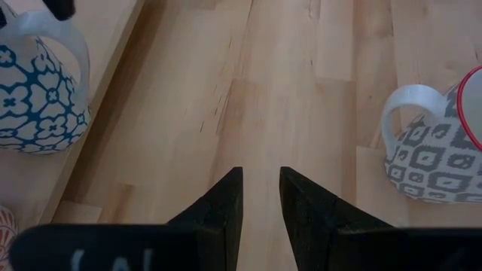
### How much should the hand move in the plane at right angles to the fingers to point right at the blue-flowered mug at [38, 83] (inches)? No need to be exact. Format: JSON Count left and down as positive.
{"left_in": 6, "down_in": -1}

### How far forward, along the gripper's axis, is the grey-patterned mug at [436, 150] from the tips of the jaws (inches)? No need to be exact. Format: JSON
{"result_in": 2}

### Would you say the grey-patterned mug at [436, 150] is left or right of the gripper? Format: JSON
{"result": "right"}

